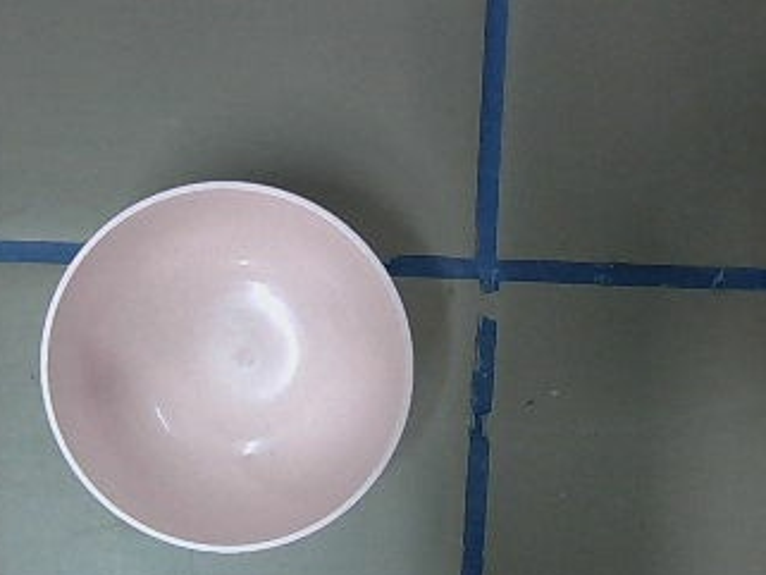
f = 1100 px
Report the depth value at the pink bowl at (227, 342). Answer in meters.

The camera sees the pink bowl at (227, 342) at a depth of 0.503 m.

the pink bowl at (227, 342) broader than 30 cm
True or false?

False

